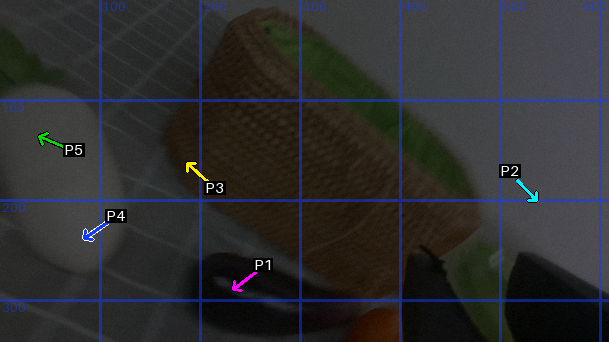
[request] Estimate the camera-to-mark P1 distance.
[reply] 0.257 m
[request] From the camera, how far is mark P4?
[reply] 0.233 m
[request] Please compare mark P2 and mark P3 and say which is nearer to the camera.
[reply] mark P3
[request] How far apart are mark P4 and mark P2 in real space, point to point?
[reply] 0.839 m
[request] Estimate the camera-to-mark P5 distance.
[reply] 0.238 m
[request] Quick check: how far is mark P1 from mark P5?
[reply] 0.138 m
